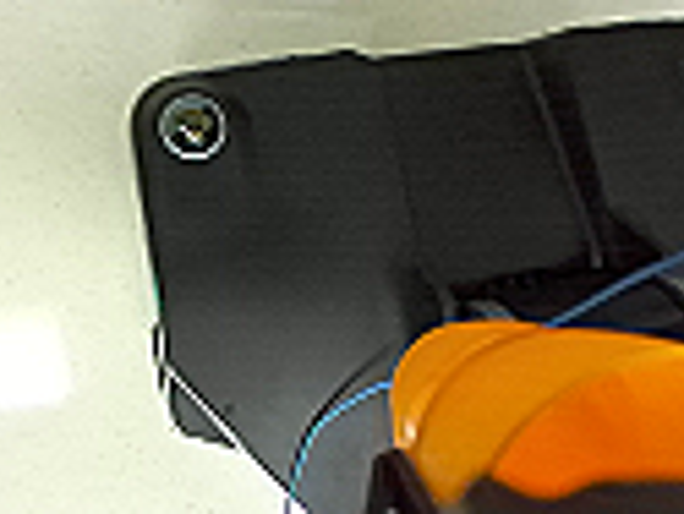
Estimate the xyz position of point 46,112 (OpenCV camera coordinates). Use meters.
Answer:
(-0.405, -0.199, 0.664)

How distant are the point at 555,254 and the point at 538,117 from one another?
0.480 ft

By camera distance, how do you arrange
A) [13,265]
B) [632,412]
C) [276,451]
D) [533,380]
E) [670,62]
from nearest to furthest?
[533,380] < [632,412] < [276,451] < [670,62] < [13,265]

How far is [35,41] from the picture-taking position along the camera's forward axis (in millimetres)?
662

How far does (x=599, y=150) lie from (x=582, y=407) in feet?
1.302

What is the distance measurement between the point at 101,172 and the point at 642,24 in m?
0.671

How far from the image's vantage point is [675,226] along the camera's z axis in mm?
501

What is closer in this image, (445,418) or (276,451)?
(445,418)

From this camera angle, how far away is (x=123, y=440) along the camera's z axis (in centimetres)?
66.3

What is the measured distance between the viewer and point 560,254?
0.486m

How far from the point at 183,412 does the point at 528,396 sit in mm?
334

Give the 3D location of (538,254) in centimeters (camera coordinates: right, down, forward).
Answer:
(18.8, -0.3, 48.4)

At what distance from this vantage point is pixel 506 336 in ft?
0.549

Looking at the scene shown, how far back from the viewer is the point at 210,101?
425 millimetres

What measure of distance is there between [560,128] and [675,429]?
1.380 ft

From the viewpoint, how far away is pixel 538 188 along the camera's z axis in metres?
0.502

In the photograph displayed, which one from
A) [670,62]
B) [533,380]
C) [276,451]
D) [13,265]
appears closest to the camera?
[533,380]

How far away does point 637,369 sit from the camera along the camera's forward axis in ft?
0.460

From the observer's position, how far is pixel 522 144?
51.3cm

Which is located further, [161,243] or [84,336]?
[84,336]

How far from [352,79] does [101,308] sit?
466mm

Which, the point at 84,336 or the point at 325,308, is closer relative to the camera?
the point at 325,308

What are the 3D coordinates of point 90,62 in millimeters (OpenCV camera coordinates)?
(-349, -270, 675)
